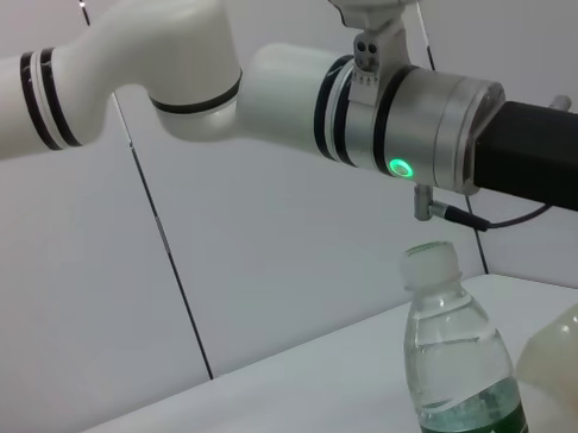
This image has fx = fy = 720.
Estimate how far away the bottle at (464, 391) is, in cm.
39.8
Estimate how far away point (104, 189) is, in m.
0.840
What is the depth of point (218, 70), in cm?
41.9
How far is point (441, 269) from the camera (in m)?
0.390
